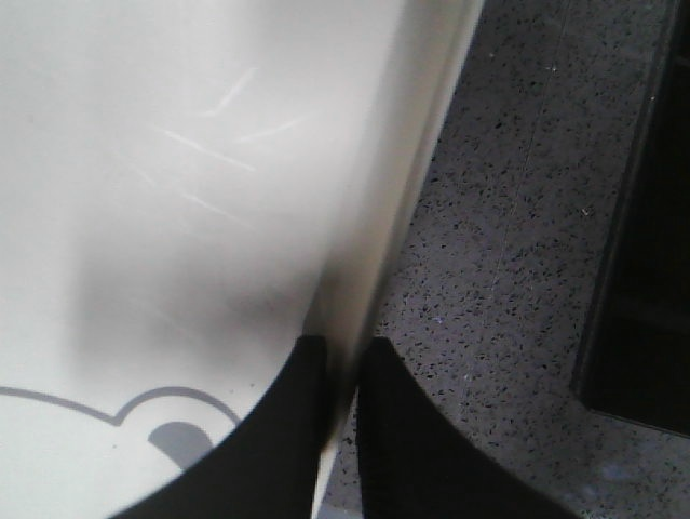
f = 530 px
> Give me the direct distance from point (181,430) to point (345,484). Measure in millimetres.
145
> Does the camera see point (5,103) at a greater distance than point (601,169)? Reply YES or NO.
NO
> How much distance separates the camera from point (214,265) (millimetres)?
149
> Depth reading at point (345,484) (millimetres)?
272
